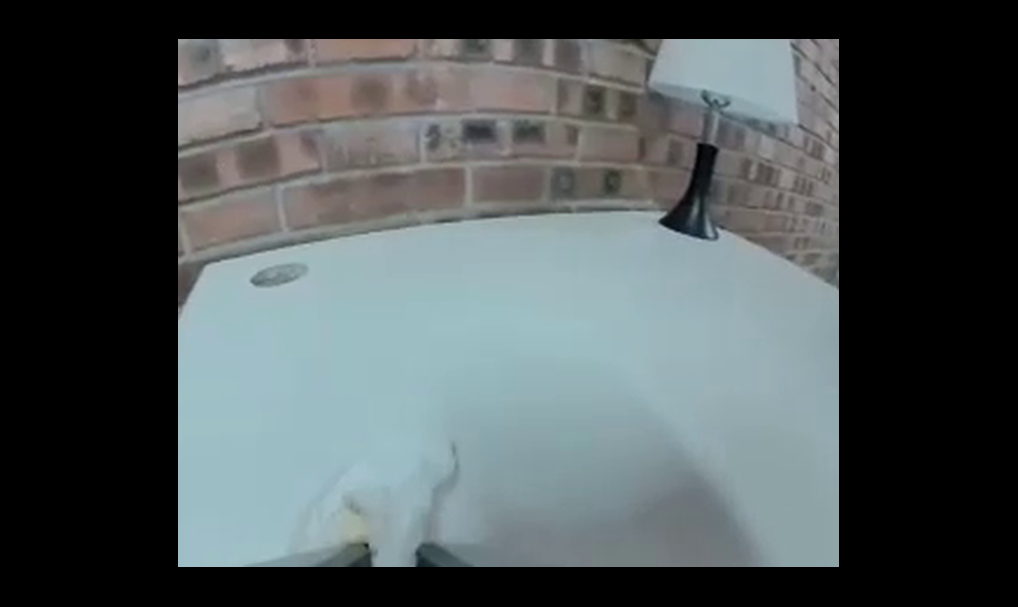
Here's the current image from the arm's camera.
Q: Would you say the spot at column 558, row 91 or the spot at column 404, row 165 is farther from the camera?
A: The spot at column 558, row 91
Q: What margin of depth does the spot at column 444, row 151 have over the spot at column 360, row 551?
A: 36.0 centimeters
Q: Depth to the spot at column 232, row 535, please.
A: 8.6 centimeters
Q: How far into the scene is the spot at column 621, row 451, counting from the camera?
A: 16.6 centimeters
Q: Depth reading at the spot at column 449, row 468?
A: 14.1 centimeters
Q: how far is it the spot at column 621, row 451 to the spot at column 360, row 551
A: 12.9 centimeters
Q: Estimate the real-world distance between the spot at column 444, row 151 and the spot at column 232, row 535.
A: 45.3 centimeters
